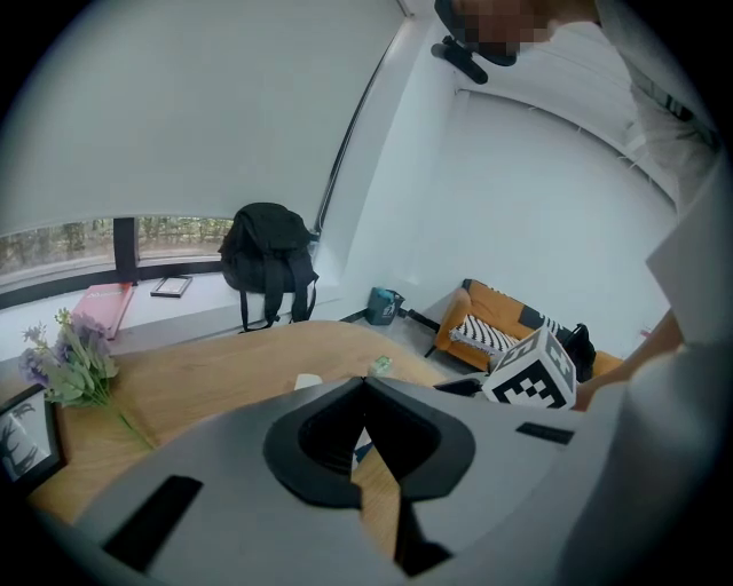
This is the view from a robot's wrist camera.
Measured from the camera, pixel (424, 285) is 171 cm away.
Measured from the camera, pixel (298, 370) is 29 cm away.
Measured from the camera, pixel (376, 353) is 41 cm away.
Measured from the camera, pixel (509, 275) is 130 cm away.
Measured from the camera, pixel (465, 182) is 132 cm away.
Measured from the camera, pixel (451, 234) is 149 cm away.
